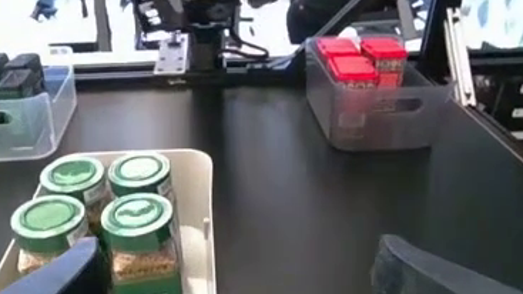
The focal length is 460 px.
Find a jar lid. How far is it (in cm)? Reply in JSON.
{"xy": [137, 217], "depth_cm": 27.7}
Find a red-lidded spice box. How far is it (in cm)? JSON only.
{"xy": [384, 49], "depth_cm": 59.7}
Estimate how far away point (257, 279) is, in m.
0.389
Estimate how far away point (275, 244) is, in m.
0.422
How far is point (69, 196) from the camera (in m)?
0.297
